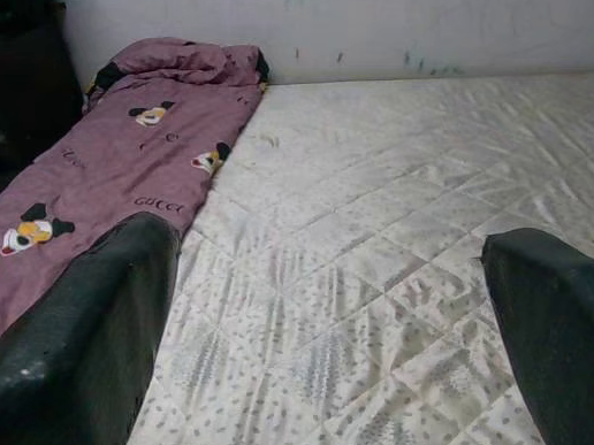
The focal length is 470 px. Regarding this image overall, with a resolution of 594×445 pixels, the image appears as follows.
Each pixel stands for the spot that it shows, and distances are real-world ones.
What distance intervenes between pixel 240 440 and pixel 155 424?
95 millimetres

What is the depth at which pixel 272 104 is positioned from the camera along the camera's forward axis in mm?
1212

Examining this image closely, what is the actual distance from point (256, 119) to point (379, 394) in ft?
2.615

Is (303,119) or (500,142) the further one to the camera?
(303,119)

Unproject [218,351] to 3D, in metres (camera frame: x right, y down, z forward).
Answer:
(-0.096, 0.157, 0.569)

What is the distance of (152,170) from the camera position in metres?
0.915

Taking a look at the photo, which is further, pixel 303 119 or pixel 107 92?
pixel 107 92

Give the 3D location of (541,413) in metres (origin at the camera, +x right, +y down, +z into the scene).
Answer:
(0.043, 0.033, 0.082)

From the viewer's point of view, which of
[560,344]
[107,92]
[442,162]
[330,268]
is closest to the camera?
[560,344]

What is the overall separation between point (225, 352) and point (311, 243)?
23.0 centimetres

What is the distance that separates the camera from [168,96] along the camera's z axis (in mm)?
1217

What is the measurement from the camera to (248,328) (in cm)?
59.5

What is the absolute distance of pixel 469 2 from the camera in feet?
3.916

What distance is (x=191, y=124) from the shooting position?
1059mm

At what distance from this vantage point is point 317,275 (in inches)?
26.11

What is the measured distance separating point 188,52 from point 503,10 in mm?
832

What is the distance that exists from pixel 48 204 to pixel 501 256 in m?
0.906

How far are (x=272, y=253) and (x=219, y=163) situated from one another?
1.031 ft

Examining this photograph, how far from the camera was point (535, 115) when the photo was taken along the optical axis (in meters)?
1.042

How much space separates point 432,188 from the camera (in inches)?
32.40

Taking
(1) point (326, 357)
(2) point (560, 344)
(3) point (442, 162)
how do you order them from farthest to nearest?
(3) point (442, 162), (1) point (326, 357), (2) point (560, 344)

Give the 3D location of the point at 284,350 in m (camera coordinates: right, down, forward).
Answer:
(-0.014, 0.153, 0.562)

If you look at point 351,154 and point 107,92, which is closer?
point 351,154
